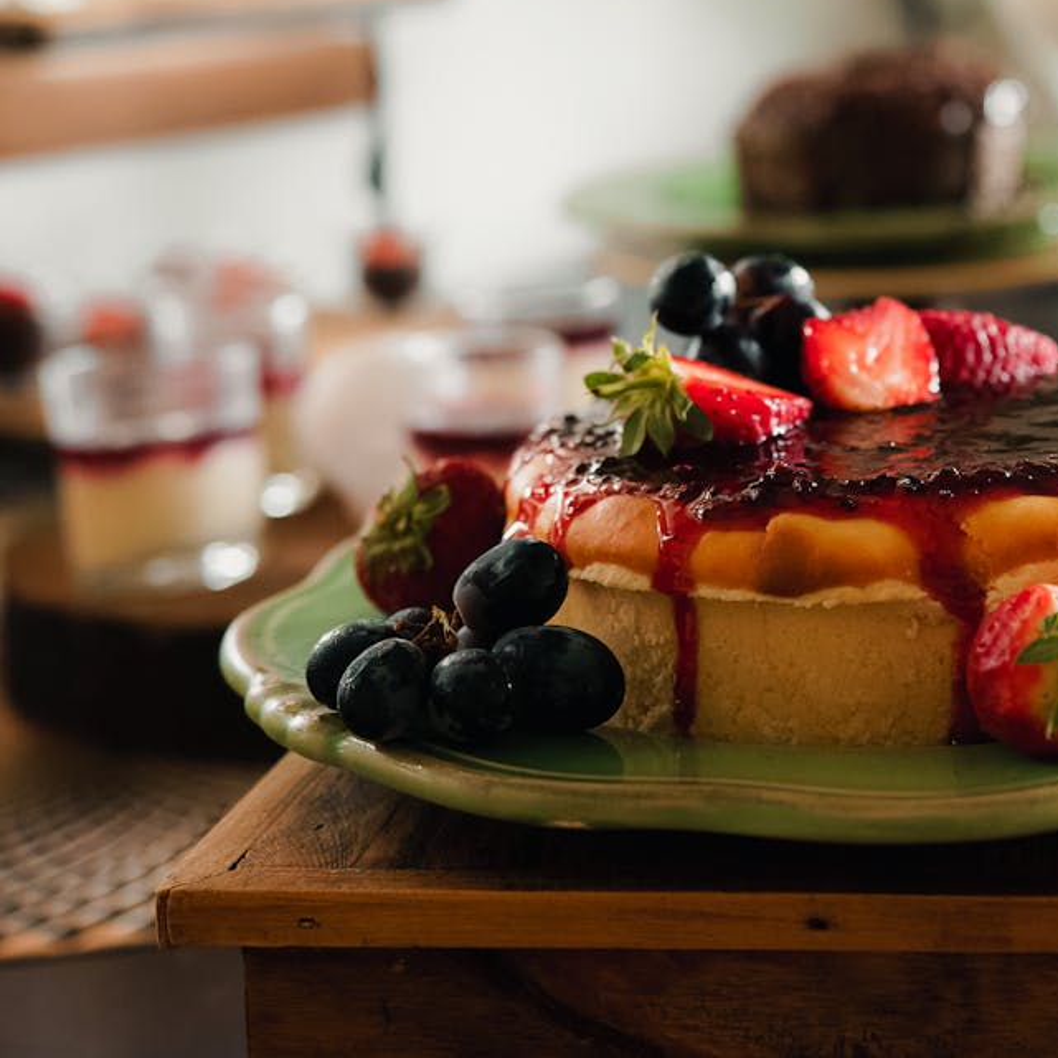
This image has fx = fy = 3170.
Operator: From where this photo was taken, how far away is the green ceramic plate seen at (936, 776) in millimeters? Answer in JSON.
Robot: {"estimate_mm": 563}
Operator: Check whether the width of the glass jar with layered dessert seen at (155, 464) is under 100mm. Answer in JSON.
Robot: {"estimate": true}
Operator: Which sits closer to the camera, the blurred chocolate cake seen at (883, 134) or the glass jar with layered dessert seen at (155, 464), in this frame? Answer in JSON.
Robot: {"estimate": "glass jar with layered dessert"}
Operator: How long is the blurred chocolate cake seen at (883, 134) please in millimeters? Answer in JSON.
Robot: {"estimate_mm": 99}
Operator: Estimate how far the blurred chocolate cake seen at (883, 134) lies from the baked pastry seen at (921, 547) in the physical scene. I need it in millimeters. Answer in JSON.
Robot: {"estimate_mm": 522}
